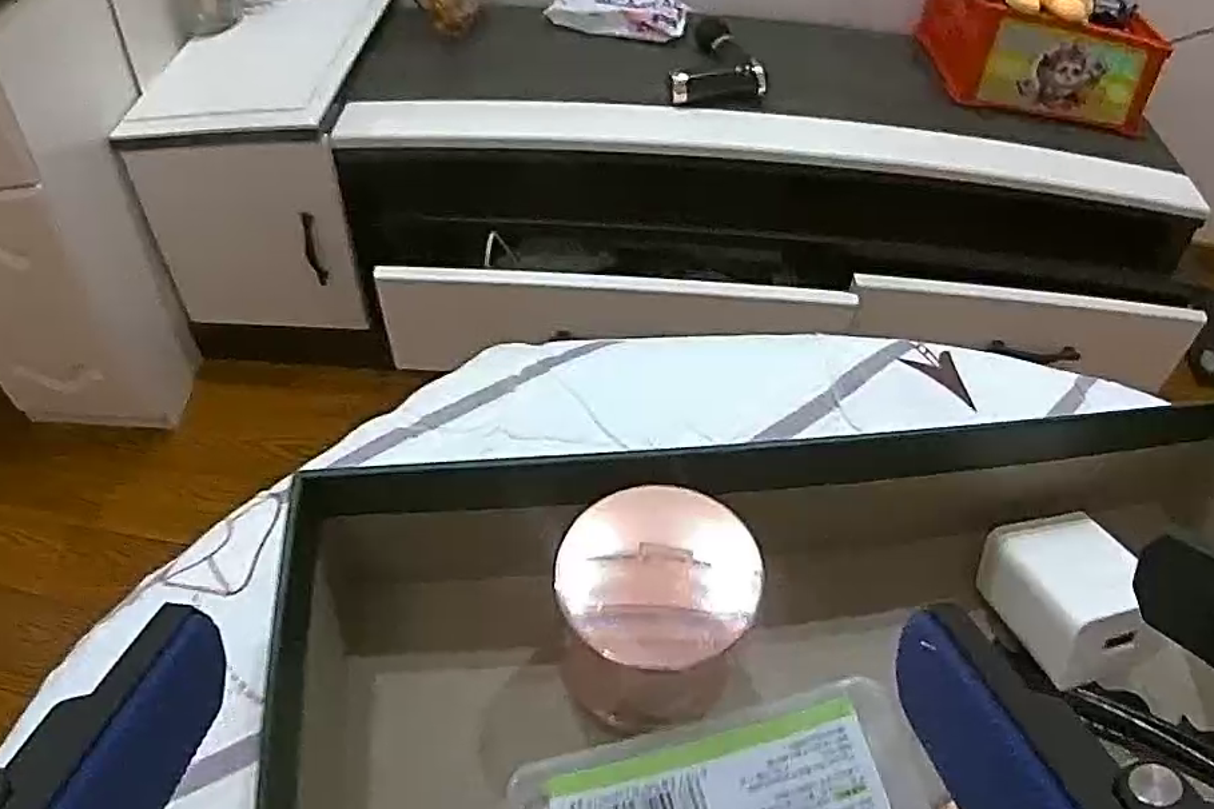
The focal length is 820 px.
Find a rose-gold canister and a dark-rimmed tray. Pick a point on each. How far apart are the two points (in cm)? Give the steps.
Rose-gold canister: pixel (659, 610), depth ≈ 16.6 cm
Dark-rimmed tray: pixel (294, 697), depth ≈ 16.1 cm
Difference in the image plane ≈ 8.0 cm
Depth difference = 16.6 - 16.1 = 0.5 cm
Distance = √(difference in the image plane² + depth difference²) = √(8.0² + 0.5²) = 8.0 cm
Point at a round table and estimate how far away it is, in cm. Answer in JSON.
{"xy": [573, 390], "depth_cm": 27.0}
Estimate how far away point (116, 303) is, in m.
0.98
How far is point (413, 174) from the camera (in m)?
0.97
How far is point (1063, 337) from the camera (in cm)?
98.7
